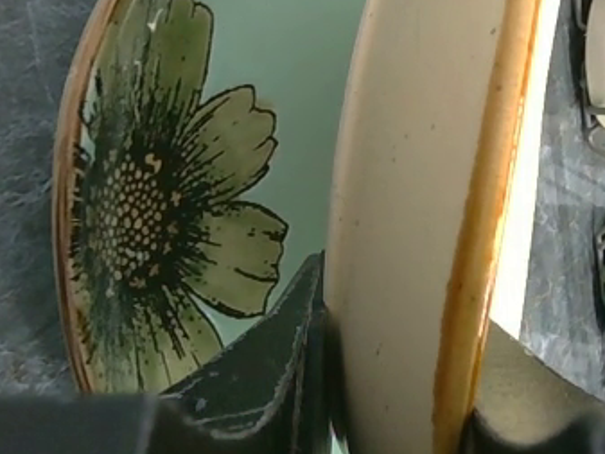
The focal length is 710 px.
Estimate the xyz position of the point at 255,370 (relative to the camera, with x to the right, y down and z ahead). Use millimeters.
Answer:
(-5, 17, 89)

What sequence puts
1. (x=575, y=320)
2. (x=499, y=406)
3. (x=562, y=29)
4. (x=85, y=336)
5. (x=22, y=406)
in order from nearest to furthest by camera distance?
(x=22, y=406) < (x=499, y=406) < (x=85, y=336) < (x=562, y=29) < (x=575, y=320)

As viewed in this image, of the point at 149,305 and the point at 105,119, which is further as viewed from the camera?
the point at 149,305

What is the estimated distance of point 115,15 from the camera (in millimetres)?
133

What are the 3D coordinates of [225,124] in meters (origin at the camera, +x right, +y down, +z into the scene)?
(-0.018, -0.025, 0.175)

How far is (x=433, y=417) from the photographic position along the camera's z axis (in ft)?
0.26

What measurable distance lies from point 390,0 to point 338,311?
0.04m

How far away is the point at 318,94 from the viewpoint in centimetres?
19.7

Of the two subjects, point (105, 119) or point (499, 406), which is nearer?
point (499, 406)

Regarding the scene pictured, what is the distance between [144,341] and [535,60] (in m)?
0.11

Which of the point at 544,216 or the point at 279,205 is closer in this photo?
the point at 279,205

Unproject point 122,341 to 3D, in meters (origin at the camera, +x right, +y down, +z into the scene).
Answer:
(-0.036, 0.023, 0.150)

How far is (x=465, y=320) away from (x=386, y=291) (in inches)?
0.58

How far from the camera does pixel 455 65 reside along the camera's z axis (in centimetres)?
7.8

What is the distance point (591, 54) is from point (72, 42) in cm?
27.7

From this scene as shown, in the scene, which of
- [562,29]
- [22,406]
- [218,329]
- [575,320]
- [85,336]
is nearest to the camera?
[22,406]

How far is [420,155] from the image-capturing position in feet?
0.27

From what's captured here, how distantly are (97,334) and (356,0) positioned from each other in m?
0.11

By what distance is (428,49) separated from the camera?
0.08 metres

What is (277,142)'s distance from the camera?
0.19 metres

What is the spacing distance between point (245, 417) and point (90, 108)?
0.08m

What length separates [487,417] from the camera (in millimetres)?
69

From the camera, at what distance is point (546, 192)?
13.45 inches
